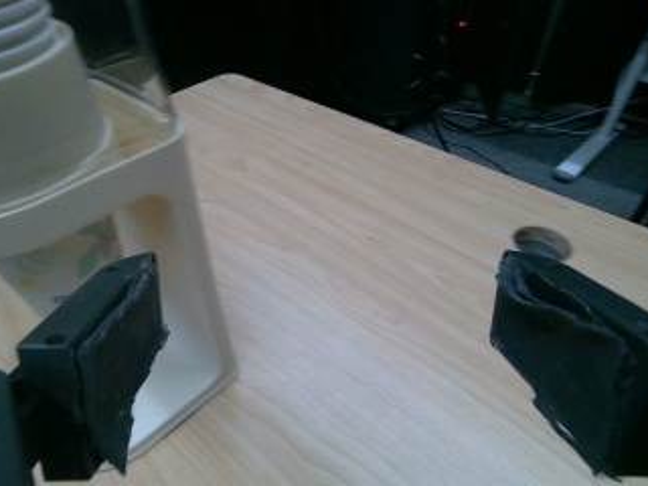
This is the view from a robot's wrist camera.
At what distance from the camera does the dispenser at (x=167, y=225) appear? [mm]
216 mm

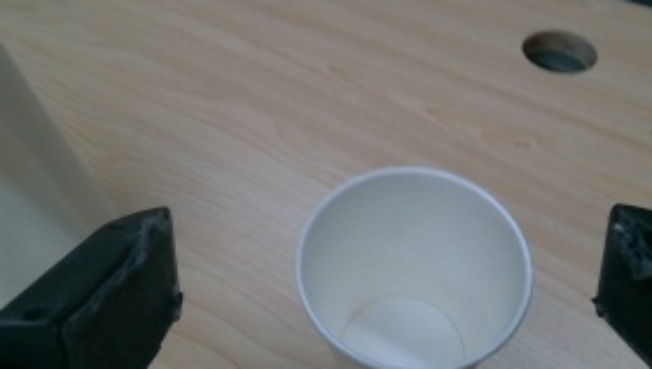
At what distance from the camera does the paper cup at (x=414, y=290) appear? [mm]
229 mm

